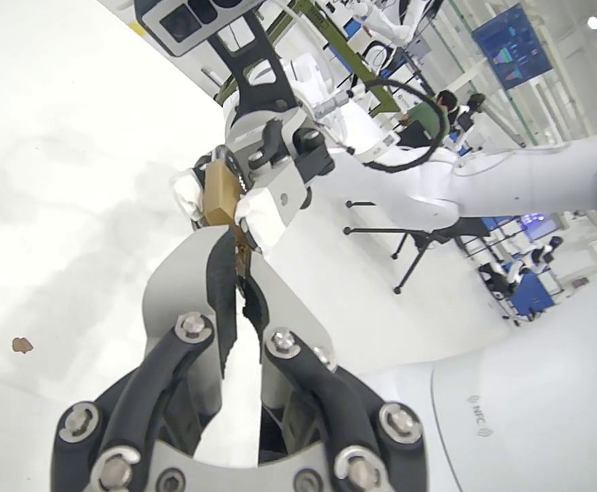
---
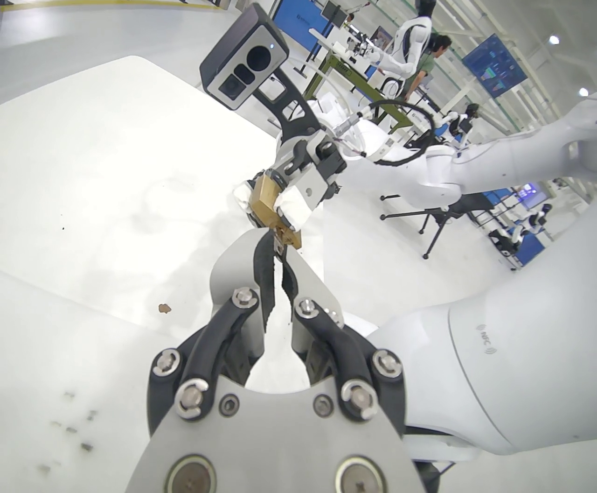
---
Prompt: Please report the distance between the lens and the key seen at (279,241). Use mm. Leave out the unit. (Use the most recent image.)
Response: 134

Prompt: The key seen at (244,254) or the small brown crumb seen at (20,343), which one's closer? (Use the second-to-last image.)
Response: key

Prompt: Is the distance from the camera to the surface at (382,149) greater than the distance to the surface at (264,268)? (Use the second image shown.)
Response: yes

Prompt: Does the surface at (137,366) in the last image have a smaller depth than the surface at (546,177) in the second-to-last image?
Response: yes

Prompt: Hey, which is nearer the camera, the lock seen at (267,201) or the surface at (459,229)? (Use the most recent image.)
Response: lock seen at (267,201)

